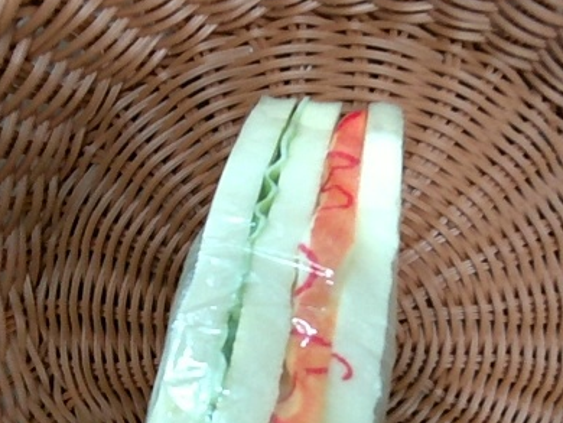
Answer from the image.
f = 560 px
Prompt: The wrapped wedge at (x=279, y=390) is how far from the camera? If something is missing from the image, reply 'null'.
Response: 121 mm.

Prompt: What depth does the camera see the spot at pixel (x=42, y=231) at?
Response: 208 mm.

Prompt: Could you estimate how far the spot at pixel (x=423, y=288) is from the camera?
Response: 201 mm.

